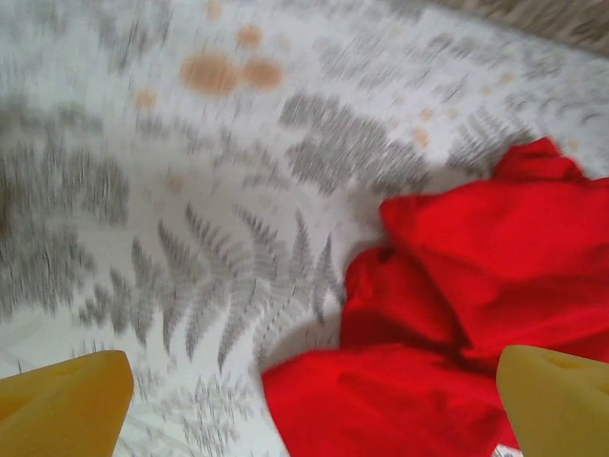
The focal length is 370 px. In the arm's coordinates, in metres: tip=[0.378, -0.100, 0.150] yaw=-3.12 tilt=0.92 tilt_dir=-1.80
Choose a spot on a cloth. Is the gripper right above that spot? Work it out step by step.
Cloth: pixel (510, 270)
Going straight down, the gripper lands at: (242, 382)
Offset right in the image ≈ 0.166 m
Offset up in the image ≈ 0.067 m
Image right, in the arm's axes = (cos(yaw), sin(yaw)) = (cos(-3.12), sin(-3.12)) = (-1.000, -0.022)
Image up, in the arm's axes = (-sin(yaw), cos(yaw)) = (0.022, -1.000)
Move = offset right * image right + offset up * image up = 0.166 * (-1.000, -0.022) + 0.067 * (0.022, -1.000) = (-0.165, -0.071) m
New position = tip + move = (0.378, -0.100) + (-0.165, -0.071) = (0.213, -0.171) m
Length of the move = sqrt((-0.165)^2 + (-0.071)^2) = 0.180 m
Lined up (within 0.02 m)? 0.180 >= 0.02, so no
